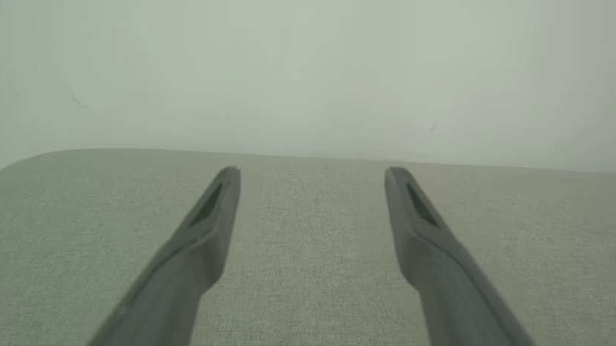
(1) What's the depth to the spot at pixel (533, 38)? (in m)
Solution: 0.548
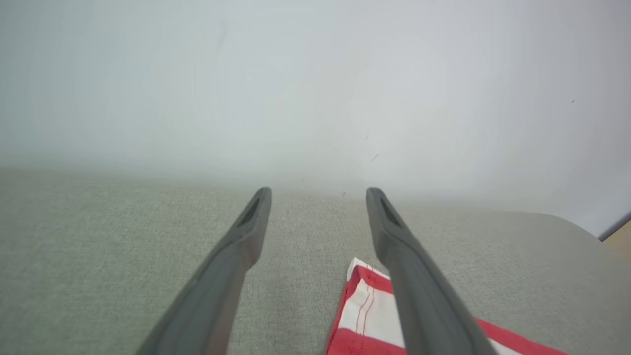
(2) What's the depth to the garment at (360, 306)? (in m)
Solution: 0.160
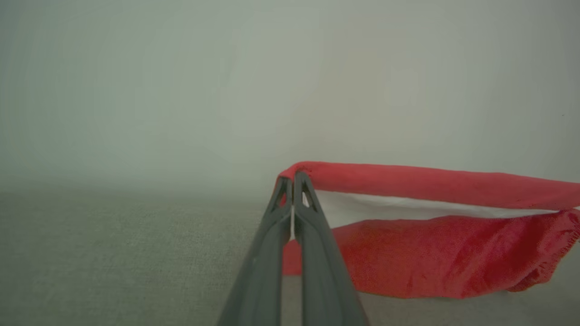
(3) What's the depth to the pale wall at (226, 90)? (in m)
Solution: 0.265
